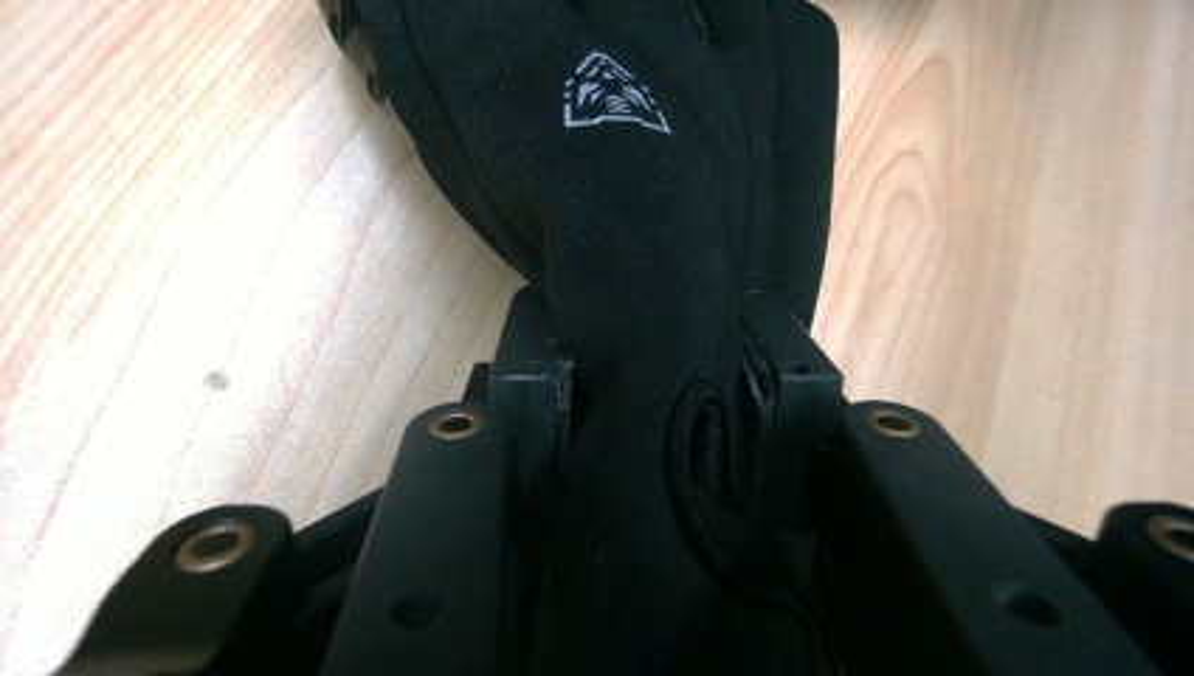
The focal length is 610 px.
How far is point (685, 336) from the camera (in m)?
0.087
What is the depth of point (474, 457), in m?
0.070
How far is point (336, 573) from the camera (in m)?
0.068
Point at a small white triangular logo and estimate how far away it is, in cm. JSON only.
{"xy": [606, 97], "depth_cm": 9.4}
